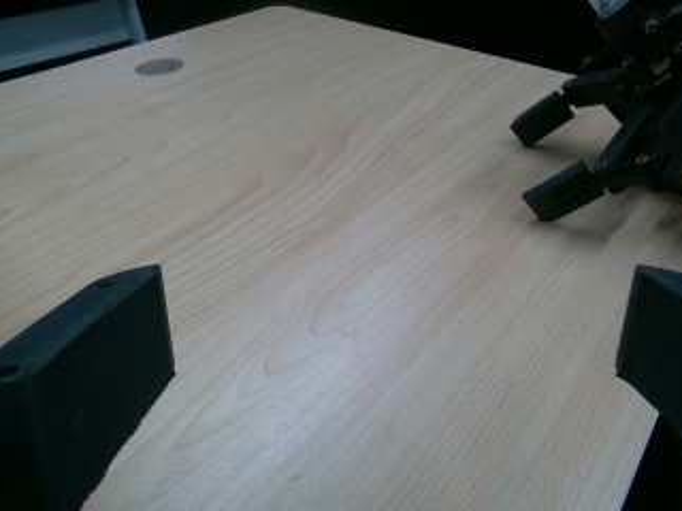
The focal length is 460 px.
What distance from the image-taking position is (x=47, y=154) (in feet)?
1.172

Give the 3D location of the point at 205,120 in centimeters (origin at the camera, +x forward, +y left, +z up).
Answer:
(39.8, 11.6, 11.6)

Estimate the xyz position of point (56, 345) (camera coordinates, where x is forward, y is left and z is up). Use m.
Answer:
(0.063, 0.039, -0.012)

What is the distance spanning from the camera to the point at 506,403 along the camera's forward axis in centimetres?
19.3

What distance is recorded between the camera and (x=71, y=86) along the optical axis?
0.457 metres

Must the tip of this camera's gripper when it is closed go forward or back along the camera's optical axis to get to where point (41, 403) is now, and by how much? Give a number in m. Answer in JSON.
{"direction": "back", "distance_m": 0.054}

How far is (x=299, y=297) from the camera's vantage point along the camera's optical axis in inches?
9.48

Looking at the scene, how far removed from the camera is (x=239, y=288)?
0.810ft

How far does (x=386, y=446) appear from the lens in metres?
0.180

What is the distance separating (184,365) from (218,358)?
1.5cm

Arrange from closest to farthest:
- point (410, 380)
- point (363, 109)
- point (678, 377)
point (678, 377) → point (410, 380) → point (363, 109)

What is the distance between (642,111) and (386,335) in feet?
0.604

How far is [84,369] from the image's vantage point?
2.66 inches

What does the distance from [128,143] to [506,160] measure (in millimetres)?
292

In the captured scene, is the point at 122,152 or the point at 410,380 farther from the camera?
the point at 122,152

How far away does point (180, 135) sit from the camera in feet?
1.234

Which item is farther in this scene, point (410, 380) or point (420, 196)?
point (420, 196)

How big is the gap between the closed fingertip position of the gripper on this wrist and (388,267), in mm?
145

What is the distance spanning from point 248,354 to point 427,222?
13.7 centimetres

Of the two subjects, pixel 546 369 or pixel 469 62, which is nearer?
pixel 546 369

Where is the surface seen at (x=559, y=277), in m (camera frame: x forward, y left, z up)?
(0.248, -0.118, -0.012)

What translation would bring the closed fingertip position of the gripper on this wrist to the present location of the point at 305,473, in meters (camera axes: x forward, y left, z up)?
(0.060, 0.024, -0.074)

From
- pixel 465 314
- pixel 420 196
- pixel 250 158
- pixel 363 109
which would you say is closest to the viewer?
pixel 465 314

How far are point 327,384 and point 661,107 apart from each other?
224mm

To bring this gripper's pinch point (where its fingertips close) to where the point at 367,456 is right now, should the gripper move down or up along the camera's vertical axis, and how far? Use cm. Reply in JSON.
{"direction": "down", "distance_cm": 7.0}

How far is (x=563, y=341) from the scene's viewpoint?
21.6 centimetres

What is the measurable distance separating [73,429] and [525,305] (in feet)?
0.701
